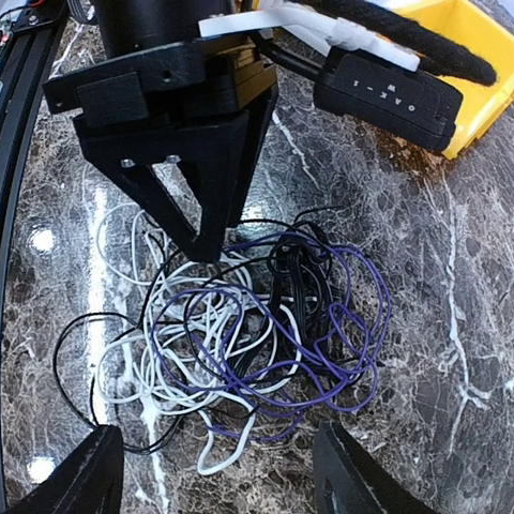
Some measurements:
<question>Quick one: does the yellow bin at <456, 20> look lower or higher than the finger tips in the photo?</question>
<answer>higher</answer>
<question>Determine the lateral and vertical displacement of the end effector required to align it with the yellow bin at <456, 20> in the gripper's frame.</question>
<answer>right 0.256 meters / up 0.197 meters</answer>
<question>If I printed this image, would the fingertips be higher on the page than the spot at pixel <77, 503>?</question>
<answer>yes</answer>
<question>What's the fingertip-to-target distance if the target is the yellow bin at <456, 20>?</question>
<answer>0.441 meters</answer>
